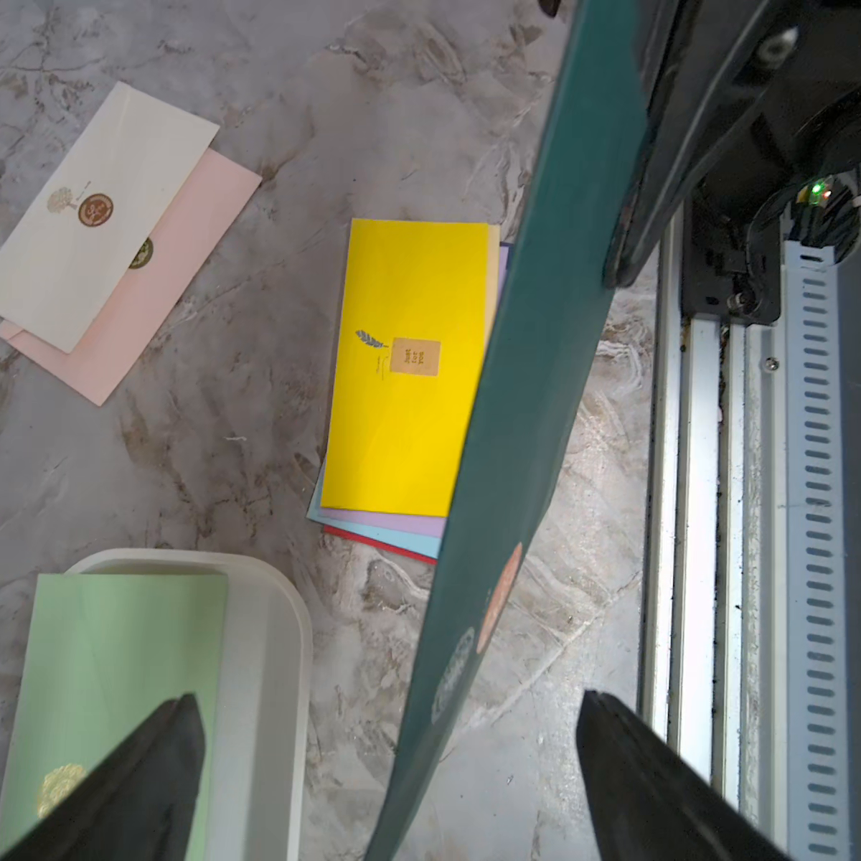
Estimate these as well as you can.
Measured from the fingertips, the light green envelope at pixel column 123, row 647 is 25.7 cm away.
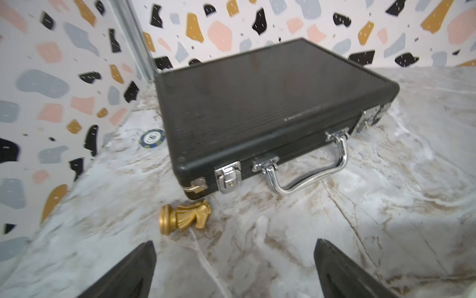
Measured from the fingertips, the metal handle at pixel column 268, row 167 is 10.6 cm away.
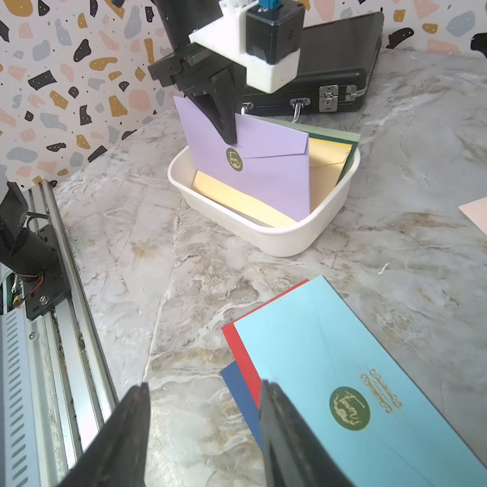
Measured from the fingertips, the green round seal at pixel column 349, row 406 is 19.7 cm away.
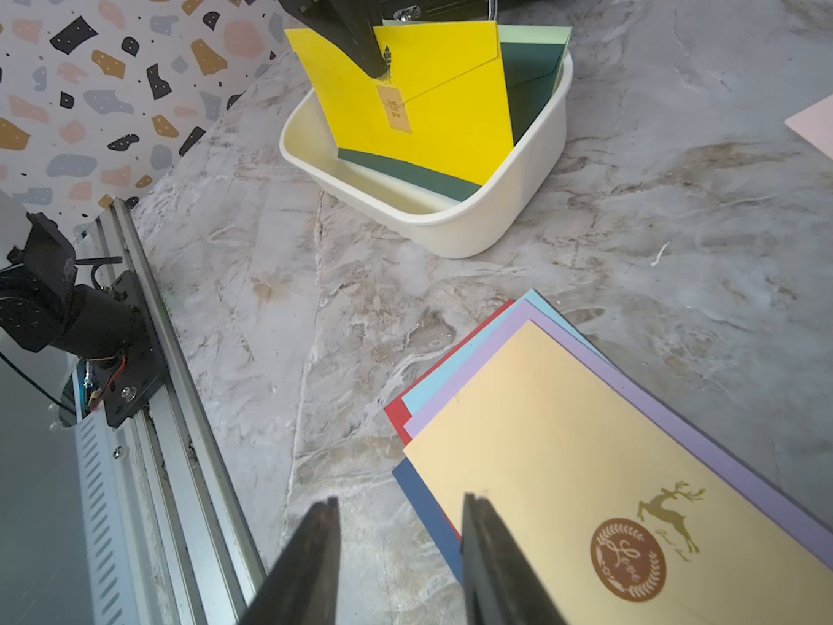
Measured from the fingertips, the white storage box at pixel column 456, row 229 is 19.3 cm away.
